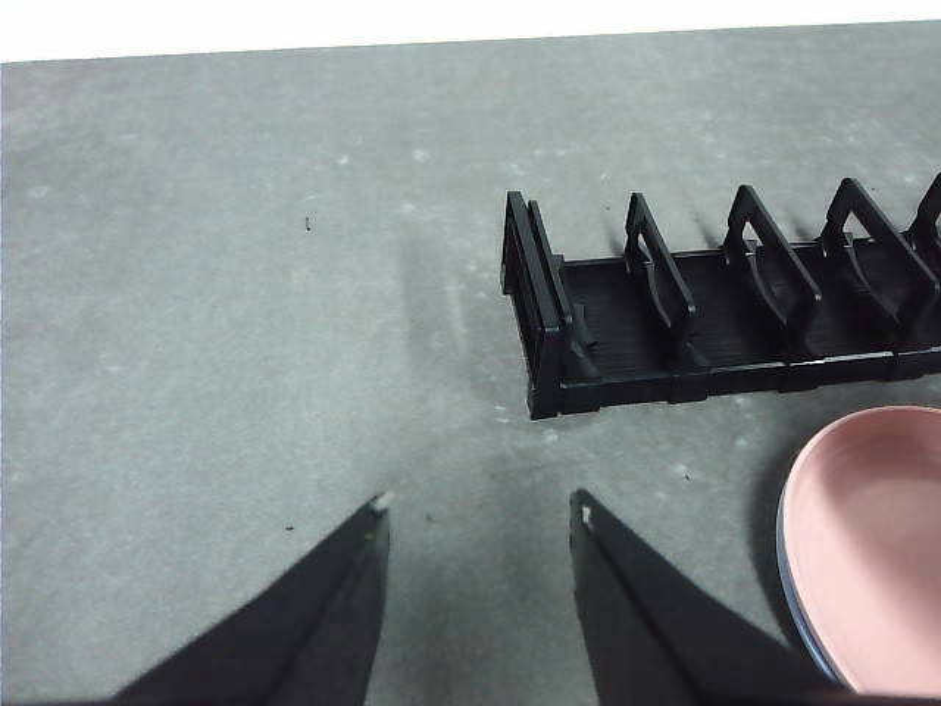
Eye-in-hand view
If the gripper were to line up with the pink plate at pixel [860, 503], would it shift left or right?
A) right
B) left
A
How far must the end effector move forward until its tips are level with the pink plate at pixel [860, 503]?
A) 0.142 m
B) 0.206 m
B
